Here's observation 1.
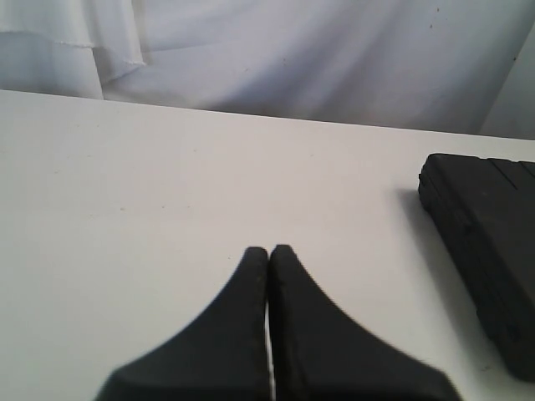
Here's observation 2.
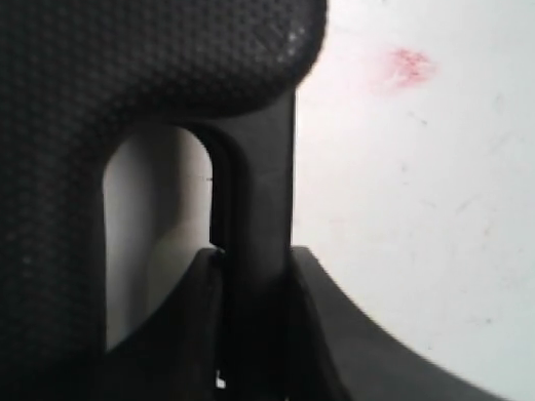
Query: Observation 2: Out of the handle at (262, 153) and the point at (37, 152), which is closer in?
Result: the point at (37, 152)
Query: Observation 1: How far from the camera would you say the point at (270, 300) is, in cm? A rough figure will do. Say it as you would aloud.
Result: ten centimetres
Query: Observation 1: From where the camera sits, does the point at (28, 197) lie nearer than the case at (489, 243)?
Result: nope
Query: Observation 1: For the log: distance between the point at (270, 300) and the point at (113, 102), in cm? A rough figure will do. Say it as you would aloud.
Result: sixty-seven centimetres
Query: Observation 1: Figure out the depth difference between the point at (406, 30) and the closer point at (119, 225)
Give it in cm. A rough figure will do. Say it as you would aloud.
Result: forty centimetres
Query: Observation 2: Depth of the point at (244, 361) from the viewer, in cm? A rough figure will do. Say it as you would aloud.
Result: eleven centimetres
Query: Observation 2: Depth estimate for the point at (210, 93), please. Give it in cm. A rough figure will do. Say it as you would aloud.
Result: seven centimetres
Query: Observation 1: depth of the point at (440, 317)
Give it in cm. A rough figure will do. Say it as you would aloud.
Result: thirty-five centimetres
